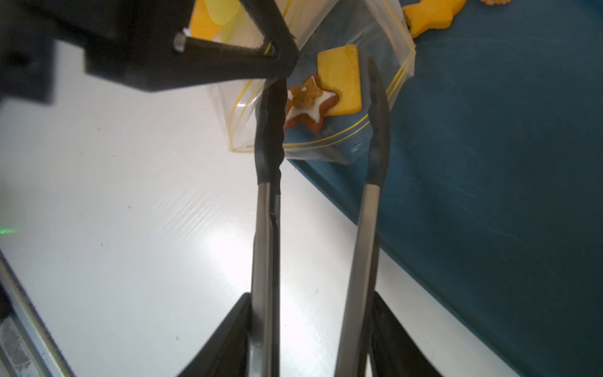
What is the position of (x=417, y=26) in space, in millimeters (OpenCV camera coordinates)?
(94, -124, 178)

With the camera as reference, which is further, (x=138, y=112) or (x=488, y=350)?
(x=138, y=112)

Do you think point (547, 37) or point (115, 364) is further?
point (115, 364)

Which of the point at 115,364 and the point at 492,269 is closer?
the point at 492,269

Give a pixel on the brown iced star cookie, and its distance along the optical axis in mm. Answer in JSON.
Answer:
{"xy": [308, 102], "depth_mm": 180}

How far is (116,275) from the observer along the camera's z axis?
0.204 metres

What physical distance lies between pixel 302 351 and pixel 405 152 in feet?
0.587

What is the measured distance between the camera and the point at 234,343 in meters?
0.071

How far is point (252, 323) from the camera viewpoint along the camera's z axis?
0.079 metres

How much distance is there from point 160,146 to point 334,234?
0.617 ft

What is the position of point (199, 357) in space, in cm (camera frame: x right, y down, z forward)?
(-3.1, 4.7, 6.2)

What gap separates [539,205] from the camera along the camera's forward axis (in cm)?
16.4

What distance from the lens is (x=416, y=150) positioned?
17.7 centimetres

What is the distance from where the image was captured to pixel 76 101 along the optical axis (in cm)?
22.8

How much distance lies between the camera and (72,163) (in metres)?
0.222

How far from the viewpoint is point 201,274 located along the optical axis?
19.4 centimetres

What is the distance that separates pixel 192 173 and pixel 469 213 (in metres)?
0.245

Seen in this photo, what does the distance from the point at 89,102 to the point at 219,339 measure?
28.8cm
